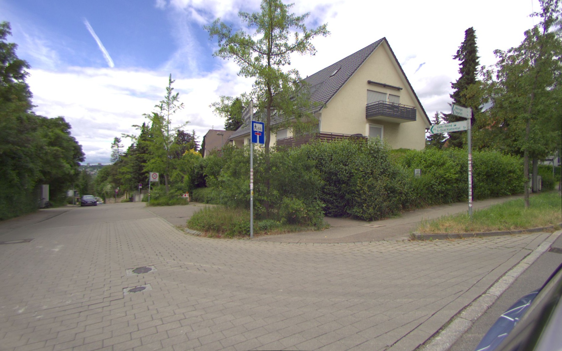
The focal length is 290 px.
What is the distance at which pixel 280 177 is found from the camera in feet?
33.2

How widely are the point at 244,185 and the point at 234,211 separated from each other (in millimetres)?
833

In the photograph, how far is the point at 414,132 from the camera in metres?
26.3

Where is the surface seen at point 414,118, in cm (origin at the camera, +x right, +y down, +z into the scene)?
(1138, -423, 2402)

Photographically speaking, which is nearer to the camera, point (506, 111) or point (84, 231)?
point (84, 231)

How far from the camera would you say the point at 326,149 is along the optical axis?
13.1 metres

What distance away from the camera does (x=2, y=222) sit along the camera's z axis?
1523 cm

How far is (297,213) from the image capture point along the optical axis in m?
8.77

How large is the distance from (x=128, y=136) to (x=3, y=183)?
48.3 feet

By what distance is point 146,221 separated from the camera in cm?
1241

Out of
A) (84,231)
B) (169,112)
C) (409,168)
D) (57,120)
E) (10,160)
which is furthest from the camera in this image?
(57,120)

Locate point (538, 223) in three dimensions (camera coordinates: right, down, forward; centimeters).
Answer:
(694, 130, 773)

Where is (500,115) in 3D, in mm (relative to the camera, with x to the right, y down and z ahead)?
(16523, -3993, 21485)

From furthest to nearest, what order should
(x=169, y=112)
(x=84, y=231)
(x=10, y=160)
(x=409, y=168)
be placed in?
(x=169, y=112) > (x=10, y=160) > (x=409, y=168) > (x=84, y=231)

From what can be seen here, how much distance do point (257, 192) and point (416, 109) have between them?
19.9 m

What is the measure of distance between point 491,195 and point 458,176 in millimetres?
4749

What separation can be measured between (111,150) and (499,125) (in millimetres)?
81390

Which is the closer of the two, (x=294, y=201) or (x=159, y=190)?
(x=294, y=201)

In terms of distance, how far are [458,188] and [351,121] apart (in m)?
10.4

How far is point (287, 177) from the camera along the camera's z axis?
9.62 meters

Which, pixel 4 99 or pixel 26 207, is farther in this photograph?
pixel 26 207

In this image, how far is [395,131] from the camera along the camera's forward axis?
25152 mm

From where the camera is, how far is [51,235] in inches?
387
